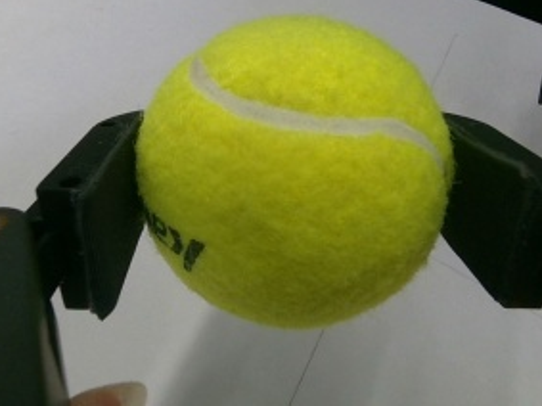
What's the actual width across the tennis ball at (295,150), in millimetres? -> 65 millimetres.
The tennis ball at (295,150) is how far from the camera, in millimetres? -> 72 millimetres.
